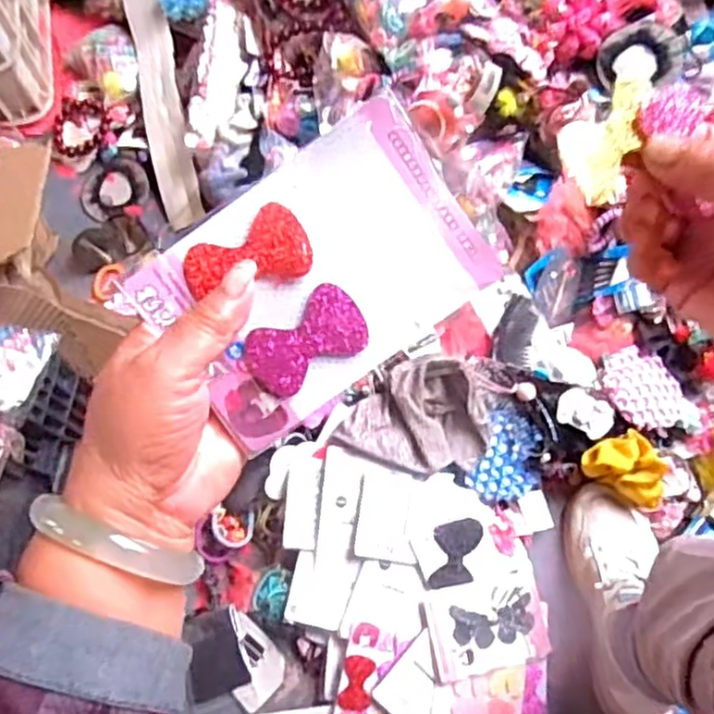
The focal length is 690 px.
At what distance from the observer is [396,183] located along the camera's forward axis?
29.8 centimetres

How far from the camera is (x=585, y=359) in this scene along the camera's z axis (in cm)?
80.6

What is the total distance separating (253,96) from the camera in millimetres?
882

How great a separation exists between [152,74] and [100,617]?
85.7cm

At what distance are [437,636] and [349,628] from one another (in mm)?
93

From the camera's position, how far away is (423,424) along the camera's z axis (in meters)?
0.74

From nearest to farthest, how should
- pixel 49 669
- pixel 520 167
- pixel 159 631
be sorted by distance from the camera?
pixel 49 669 → pixel 159 631 → pixel 520 167

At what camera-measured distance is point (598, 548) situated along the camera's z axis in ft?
2.39

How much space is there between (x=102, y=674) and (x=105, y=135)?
85.1 cm

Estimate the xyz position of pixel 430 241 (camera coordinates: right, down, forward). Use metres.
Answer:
(0.032, -0.050, 0.301)

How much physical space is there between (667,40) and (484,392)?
1.516ft

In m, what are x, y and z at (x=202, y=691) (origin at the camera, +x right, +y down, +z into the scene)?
(-0.165, 0.357, 0.731)

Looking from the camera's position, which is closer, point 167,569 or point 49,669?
point 49,669

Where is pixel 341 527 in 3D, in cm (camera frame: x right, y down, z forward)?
(-1.6, 18.2, 73.2)

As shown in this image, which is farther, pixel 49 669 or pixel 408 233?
pixel 408 233

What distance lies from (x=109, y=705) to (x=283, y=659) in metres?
0.53

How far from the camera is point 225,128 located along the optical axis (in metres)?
0.87

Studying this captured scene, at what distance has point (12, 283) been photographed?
70.4 cm

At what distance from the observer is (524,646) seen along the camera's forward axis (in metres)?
0.73

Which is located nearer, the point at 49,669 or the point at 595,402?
the point at 49,669

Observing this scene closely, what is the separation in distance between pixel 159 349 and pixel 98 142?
78.7 centimetres

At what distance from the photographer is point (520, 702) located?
2.349ft

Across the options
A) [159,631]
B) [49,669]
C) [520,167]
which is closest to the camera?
[49,669]
